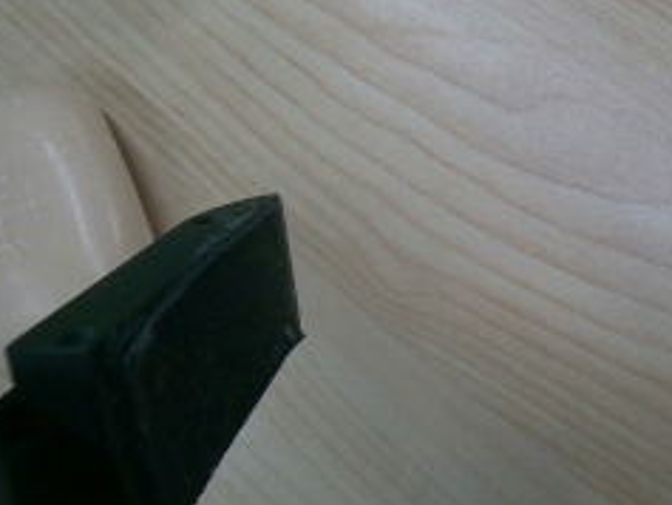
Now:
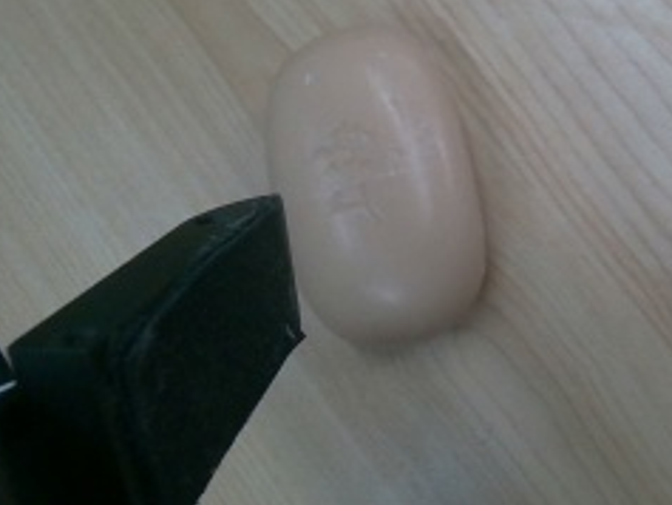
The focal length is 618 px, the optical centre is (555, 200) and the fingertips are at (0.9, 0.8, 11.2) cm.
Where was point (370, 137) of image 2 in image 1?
[12, 178]
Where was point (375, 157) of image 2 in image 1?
[20, 195]
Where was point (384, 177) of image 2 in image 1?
[30, 211]
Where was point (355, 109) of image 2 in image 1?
out of view
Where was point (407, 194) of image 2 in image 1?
[55, 224]
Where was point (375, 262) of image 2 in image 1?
[20, 292]
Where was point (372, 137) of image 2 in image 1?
[16, 177]
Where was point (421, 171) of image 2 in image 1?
[73, 201]
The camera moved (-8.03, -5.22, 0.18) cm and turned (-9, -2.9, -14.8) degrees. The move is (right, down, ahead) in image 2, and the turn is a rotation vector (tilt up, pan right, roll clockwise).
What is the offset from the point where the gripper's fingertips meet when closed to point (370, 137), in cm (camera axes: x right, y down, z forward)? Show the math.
In image 1: (12, 178)
Lens distortion: small
Without the rotation = (12, 178) rotated by (9, 2.9, 14.8) degrees = (83, -51)
Disparity in x = 83 − 370 = -287 px
Pixels from centre = 83 − 555 = -472 px
Depth = (focal length × move right − pixels from centre × move ahead) / disparity = (618 × (-8.03) − (-472) × 0.18) / (-287) = (-4962.54 − (-84.96)) / (-287) = -4877.58 / (-287) = 17.0 cm
Right of the camera = (x − centre x) × depth / focal length = (370 − 555) × 17.0 / 618 = -5.1 cm
Down from the camera = (y − centre y) × depth / focal length = (137 − 200) × 17.0 / 618 = -1.7 cm
Offset = (right, down, depth) − fingertips = (-5.1, -1.7, 17.0) − (0.9, 0.8, 11.2) = (-6.0, -2.5, 5.8) cm
If I closed now, would that point be between the fingertips? no
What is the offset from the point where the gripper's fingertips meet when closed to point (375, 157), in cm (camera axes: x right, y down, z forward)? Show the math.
In image 1: (20, 195)
Lens distortion: small
Without the rotation = (20, 195) rotated by (9, 2.9, 14.8) degrees = (88, -32)
Disparity in x = 88 − 375 = -287 px
Pixels from centre = 88 − 555 = -467 px
Depth = (focal length × move right − pixels from centre × move ahead) / disparity = (618 × (-8.03) − (-467) × 0.18) / (-287) = (-4962.54 − (-84.06)) / (-287) = -4878.48 / (-287) = 17.0 cm
Right of the camera = (x − centre x) × depth / focal length = (375 − 555) × 17.0 / 618 = -5.0 cm
Down from the camera = (y − centre y) × depth / focal length = (157 − 200) × 17.0 / 618 = -1.2 cm
Offset = (right, down, depth) − fingertips = (-5.0, -1.2, 17.0) − (0.9, 0.8, 11.2) = (-5.9, -2.0, 5.8) cm
If I closed now, would that point be between the fingertips? no
